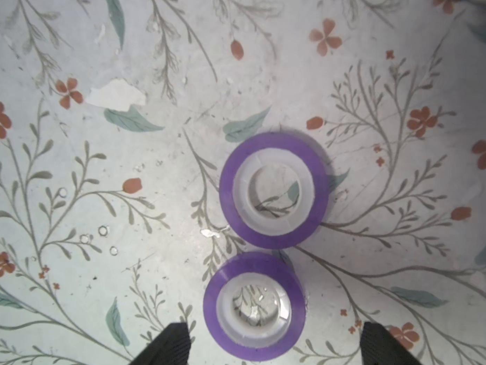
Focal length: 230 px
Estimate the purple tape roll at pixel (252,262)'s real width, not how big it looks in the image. 5.6cm
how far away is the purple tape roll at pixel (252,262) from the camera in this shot Estimated at 12.3cm.
